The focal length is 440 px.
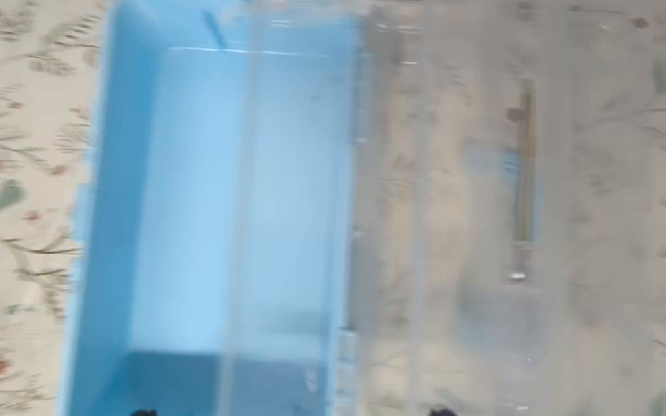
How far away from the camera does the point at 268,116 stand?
32.4cm

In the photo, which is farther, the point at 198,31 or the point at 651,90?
the point at 651,90

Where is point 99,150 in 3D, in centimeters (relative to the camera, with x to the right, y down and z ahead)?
(-13.9, -3.2, 24.9)

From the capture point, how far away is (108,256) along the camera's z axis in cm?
27.1

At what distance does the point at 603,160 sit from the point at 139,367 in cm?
35.5

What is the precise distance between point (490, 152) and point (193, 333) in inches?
9.61

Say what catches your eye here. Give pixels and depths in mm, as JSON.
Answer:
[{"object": "light-blue box", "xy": [210, 222], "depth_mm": 317}]

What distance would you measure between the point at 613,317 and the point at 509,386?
0.082 meters

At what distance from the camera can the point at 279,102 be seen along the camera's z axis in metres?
0.325

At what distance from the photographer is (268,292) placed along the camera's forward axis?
0.315 meters

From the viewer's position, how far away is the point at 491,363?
1.041 ft

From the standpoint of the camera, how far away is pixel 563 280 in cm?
32.2

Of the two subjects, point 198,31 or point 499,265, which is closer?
point 198,31

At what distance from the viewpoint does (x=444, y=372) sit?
0.316 m

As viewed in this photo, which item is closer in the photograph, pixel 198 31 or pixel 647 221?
pixel 198 31

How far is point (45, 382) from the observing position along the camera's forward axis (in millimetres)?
309

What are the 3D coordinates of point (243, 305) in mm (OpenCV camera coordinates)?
(-66, 64, 313)

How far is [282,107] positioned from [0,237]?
23.3 cm
